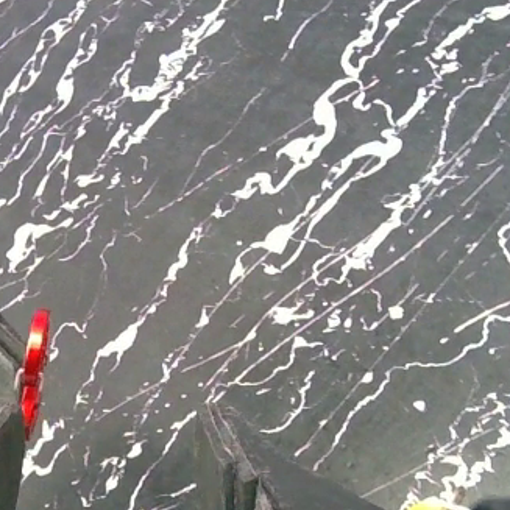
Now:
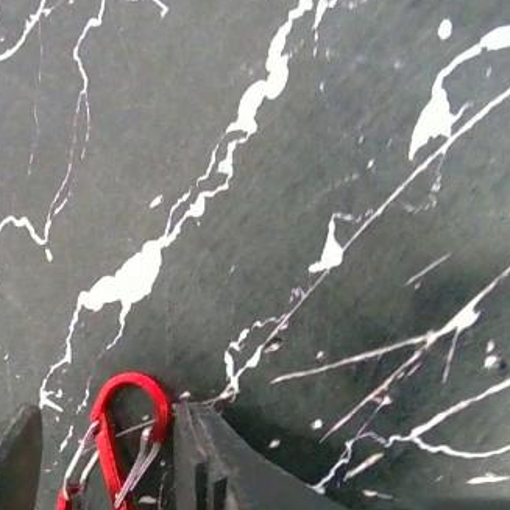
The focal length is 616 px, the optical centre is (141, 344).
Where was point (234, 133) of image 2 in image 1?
[167, 281]
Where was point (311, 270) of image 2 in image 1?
[196, 327]
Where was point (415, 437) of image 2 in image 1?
[237, 381]
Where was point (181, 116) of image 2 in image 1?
[146, 276]
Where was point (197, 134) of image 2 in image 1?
[152, 283]
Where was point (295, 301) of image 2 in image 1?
[191, 339]
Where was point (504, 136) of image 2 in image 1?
[259, 274]
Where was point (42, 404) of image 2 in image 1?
[78, 402]
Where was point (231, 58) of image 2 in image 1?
[166, 255]
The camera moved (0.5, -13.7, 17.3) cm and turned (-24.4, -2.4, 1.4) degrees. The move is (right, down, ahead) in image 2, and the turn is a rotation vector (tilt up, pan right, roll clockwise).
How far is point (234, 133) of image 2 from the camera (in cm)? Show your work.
Same point in image 1: (167, 281)
Lens distortion: small
Corrected for the turn = (167, 281) rotated by (24.4, 2.4, -1.4) degrees = (194, -17)
Disparity in y = -17 - 133 = -150 px
Pixels from centre = -17 - 344 = -361 px
Depth = (focal length · move down - pixels from centre · move ahead) / disparity = (616 · (-13.7) - (-361) · 17.3) / (-150) = (-8439.2 - (-6245.3)) / (-150) = -2193.9 / (-150) = 14.6 cm
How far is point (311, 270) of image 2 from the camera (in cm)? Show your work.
Same point in image 1: (196, 327)
Lens distortion: small
Corrected for the turn = (196, 327) rotated by (24.4, 2.4, -1.4) degrees = (226, 41)
Disparity in y = 41 - 270 = -229 px
Pixels from centre = 41 - 344 = -303 px
Depth = (focal length · move down - pixels from centre · move ahead) / disparity = (616 · (-13.7) - (-303) · 17.3) / (-229) = (-8439.2 - (-5241.9)) / (-229) = -3197.3 / (-229) = 14.0 cm
